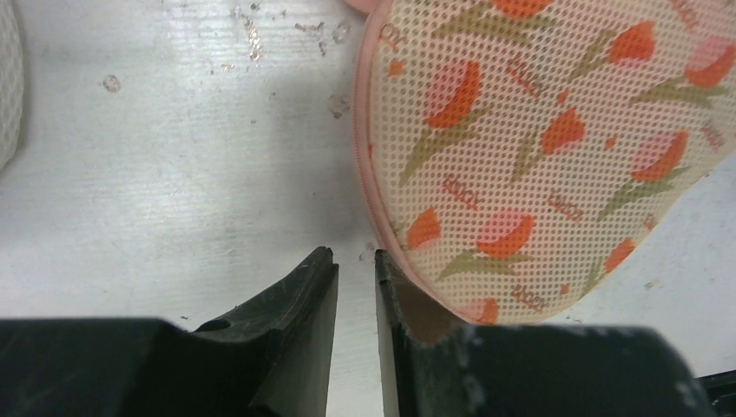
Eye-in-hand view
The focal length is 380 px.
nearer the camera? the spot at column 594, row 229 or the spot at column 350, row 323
The spot at column 594, row 229
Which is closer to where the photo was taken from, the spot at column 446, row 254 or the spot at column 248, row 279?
The spot at column 446, row 254
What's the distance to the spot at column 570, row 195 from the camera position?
17.5 cm
